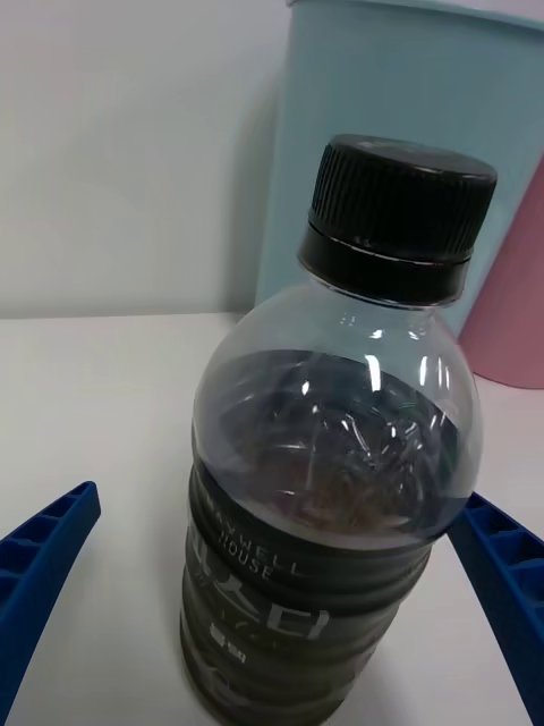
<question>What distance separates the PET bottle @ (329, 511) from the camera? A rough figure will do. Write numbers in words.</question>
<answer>eight centimetres</answer>
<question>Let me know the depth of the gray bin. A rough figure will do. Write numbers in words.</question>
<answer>not in the image</answer>
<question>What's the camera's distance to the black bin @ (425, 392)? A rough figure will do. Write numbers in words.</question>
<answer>black bin not visible</answer>
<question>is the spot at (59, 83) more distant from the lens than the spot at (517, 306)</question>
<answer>no</answer>
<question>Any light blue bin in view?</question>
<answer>yes</answer>
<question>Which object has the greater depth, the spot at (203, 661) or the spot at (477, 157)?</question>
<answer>the spot at (477, 157)</answer>
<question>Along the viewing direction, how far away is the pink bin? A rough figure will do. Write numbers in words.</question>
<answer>thirty-three centimetres</answer>
